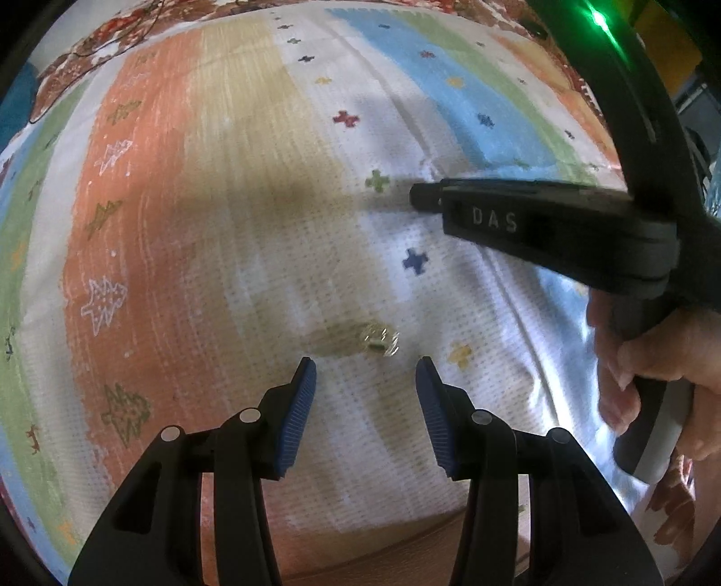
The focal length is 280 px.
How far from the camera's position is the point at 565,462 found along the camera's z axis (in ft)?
0.16

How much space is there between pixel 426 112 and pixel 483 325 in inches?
6.88

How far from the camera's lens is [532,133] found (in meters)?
0.22

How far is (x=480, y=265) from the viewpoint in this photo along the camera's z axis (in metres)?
0.16

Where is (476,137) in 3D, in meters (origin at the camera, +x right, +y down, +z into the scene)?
(0.094, -0.135, 0.192)

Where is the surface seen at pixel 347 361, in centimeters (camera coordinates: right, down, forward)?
(-0.9, 3.1, 13.2)

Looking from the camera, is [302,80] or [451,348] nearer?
[451,348]

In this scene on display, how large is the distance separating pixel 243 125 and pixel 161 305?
134 mm

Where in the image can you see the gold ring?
[381, 338]

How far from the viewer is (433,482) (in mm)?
123

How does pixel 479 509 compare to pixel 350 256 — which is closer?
pixel 479 509

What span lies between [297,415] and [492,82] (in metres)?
0.40

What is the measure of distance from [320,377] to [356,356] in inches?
0.80

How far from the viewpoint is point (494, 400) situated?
137 mm

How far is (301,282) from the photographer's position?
0.14 metres

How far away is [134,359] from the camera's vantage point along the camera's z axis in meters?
0.11

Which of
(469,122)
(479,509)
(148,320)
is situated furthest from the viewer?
(469,122)

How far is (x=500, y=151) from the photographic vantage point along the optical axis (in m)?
0.19
